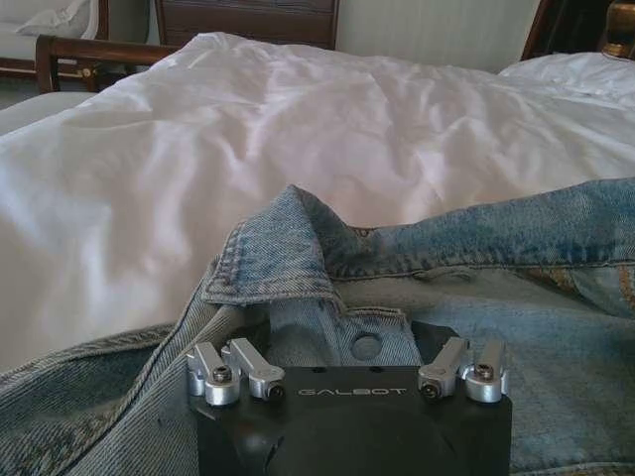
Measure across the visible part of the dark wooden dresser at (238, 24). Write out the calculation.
Actual span ≈ 113.1 cm
Opposite edges: (159, 24), (336, 24)
Apparent span = 336 - 159 = 177 px
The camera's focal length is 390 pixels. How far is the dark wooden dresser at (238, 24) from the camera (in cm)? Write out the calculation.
Depth = focal length · actual span / apparent span = 390 · 113.1 / 177 = 249.2 cm
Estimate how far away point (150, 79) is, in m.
0.638
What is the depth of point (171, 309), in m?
0.236
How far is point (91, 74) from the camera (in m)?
2.300
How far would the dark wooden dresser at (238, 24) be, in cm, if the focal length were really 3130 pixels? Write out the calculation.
Depth = focal length · actual span / apparent span = 3130 · 113.1 / 177 = 2000.0 cm
